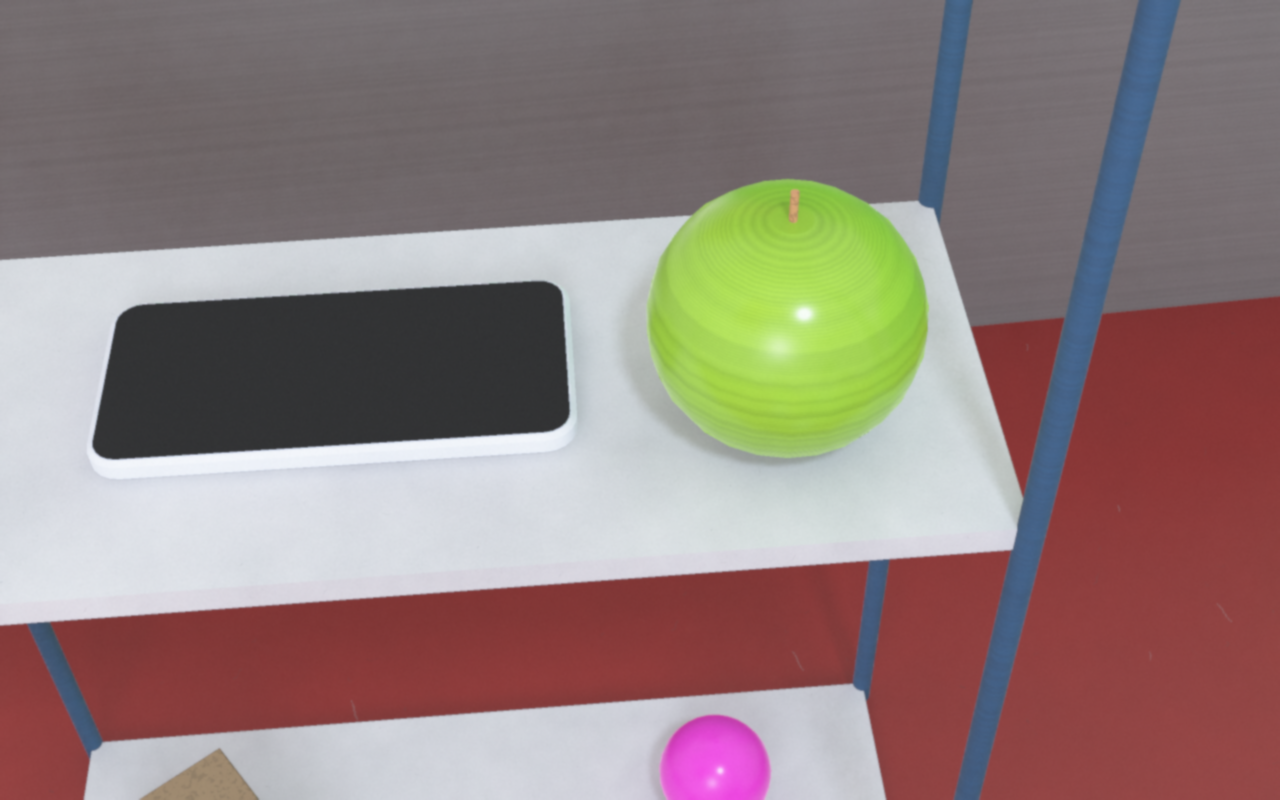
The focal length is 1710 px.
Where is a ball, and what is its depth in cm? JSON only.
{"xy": [715, 761], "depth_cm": 74.7}
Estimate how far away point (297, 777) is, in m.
0.799
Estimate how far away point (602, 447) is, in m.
0.531
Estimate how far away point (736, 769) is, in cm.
74.7
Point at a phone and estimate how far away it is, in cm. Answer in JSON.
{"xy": [335, 379], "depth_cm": 54.1}
